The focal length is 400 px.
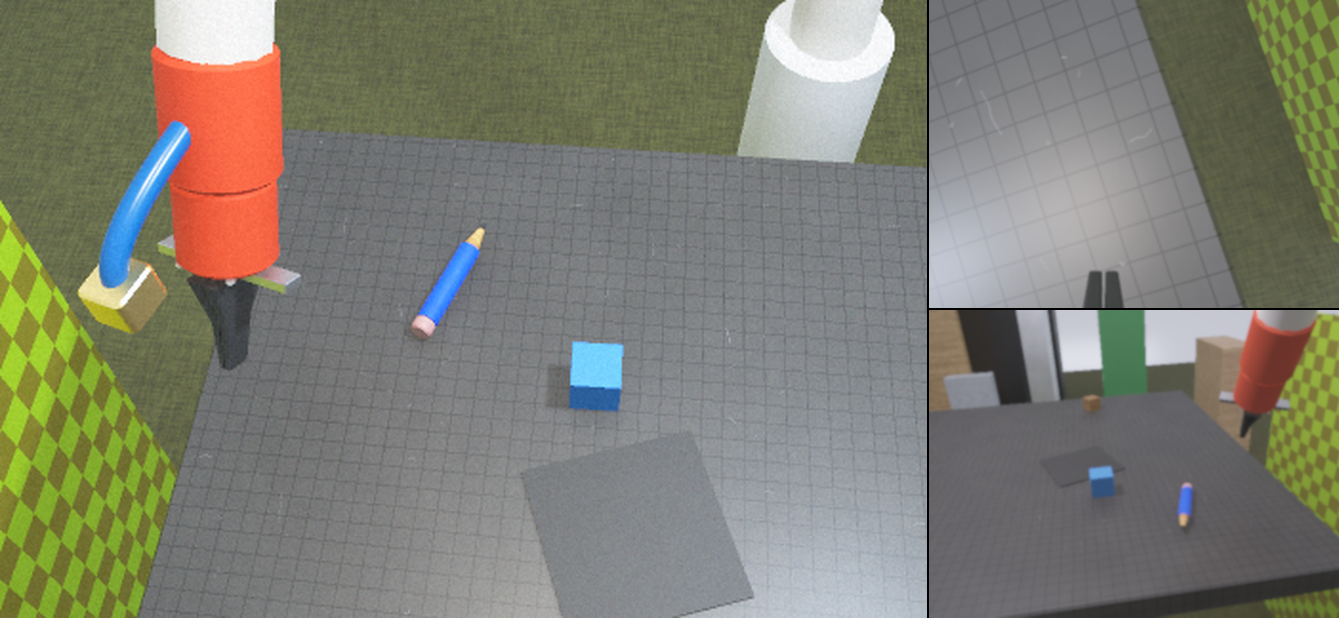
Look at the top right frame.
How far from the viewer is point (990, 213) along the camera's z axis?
0.487 feet

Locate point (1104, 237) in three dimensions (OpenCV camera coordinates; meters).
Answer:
(-0.011, 0.030, 0.146)

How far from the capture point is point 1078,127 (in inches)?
5.81

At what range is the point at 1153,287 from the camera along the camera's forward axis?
0.145 meters

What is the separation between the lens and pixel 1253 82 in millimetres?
857

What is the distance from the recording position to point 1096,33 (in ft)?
0.485

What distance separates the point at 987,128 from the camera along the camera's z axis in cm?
14.9

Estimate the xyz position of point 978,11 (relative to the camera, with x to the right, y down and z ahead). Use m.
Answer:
(-0.060, -0.055, 0.151)

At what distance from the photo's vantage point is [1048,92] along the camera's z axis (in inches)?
5.84

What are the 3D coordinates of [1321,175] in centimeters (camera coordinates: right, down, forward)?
(34.6, 3.9, 78.3)

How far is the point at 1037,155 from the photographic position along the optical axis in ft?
0.486

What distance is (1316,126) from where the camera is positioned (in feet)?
2.400
